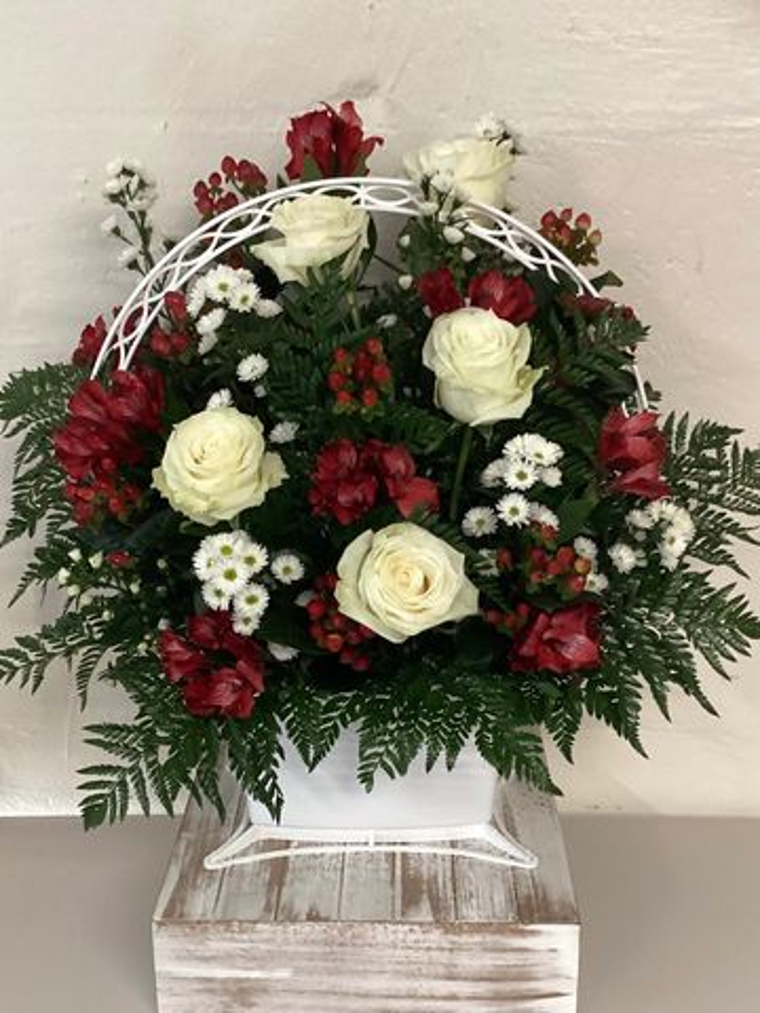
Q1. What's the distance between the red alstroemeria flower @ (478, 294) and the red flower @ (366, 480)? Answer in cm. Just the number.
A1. 14

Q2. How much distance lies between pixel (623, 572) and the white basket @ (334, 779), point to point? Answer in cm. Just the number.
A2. 22

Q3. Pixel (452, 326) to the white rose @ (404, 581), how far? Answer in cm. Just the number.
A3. 15

